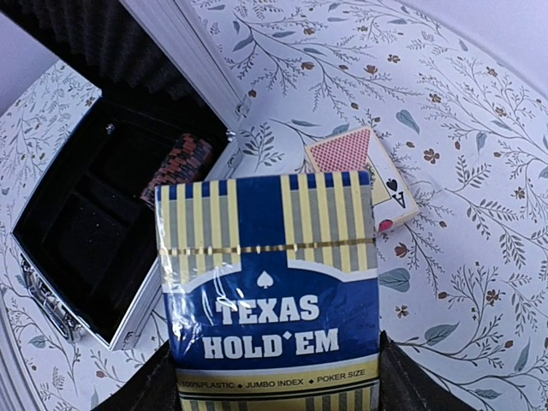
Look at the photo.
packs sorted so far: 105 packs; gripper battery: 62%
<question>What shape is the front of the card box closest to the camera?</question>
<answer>Rectangular</answer>
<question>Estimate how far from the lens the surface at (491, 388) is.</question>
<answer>Roughly 16.3 cm</answer>
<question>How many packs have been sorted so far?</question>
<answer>105 packs</answer>
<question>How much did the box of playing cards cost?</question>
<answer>I can't tell from the photo.</answer>
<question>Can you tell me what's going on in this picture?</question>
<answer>A blue and yellow striped box of Texas Hold'em playing cards is held close to the camera, above a floral-patterned surface with an open case and another pack of cards on it.</answer>
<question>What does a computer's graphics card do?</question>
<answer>It processes and produces the images shown on the screen.</answer>
